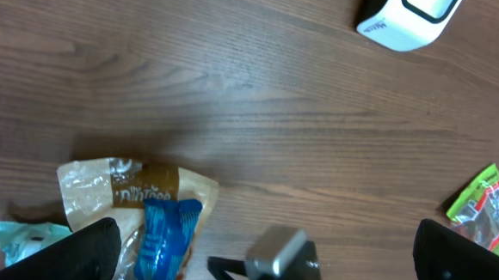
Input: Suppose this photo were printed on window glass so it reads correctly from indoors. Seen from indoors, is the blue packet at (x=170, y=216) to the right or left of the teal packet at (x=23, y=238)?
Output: right
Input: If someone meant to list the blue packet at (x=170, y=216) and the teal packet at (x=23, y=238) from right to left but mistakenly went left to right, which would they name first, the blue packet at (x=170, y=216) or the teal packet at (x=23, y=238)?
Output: the teal packet
